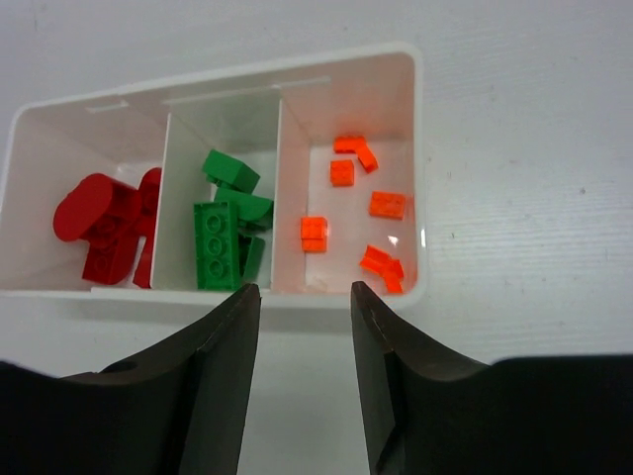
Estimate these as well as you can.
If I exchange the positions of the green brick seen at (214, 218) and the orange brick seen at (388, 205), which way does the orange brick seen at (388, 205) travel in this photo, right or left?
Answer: Left.
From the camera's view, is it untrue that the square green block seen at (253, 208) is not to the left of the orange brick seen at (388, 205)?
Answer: Yes.
